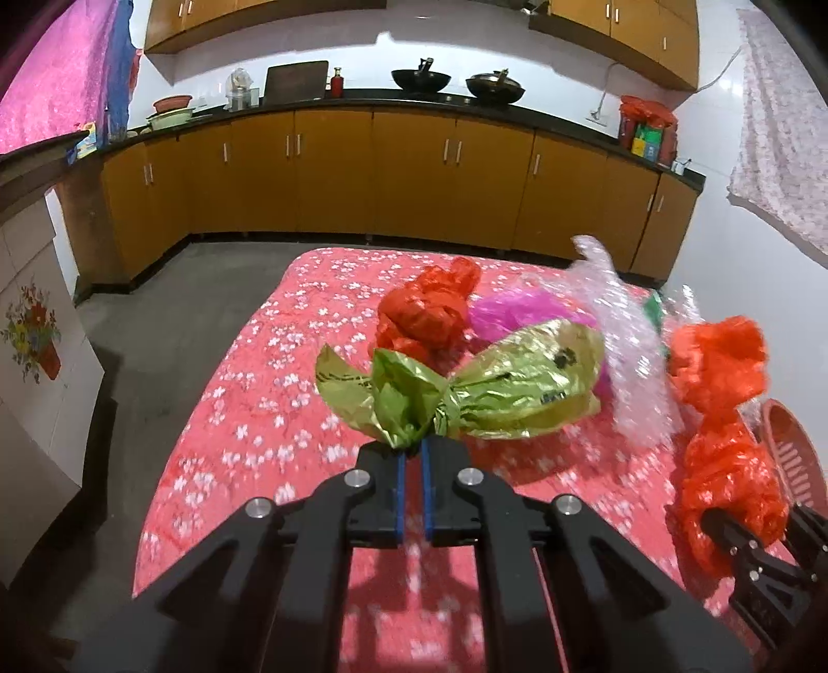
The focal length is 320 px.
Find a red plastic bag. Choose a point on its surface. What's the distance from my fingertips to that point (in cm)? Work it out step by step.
Where the fingertips would meet: pixel (412, 421), depth: about 13.1 cm
Red plastic bag: pixel (424, 316), depth: about 21.0 cm
Ahead = object depth - fingertip depth = 21.0 - 13.1 = 7.9 cm
Right of the fingertips: about 0.8 cm
Down from the fingertips: about -4.9 cm
Distance = sqrt(ahead^2 + right^2 + down^2) = sqrt(7.9^2 + 0.8^2 + (-4.9)^2) = 9.3 cm
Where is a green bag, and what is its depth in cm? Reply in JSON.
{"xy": [530, 384], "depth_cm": 14.2}
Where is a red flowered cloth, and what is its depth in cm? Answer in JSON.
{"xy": [260, 433], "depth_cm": 18.8}
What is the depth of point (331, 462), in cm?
17.9
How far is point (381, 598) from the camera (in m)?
0.119
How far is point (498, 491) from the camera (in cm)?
7.4
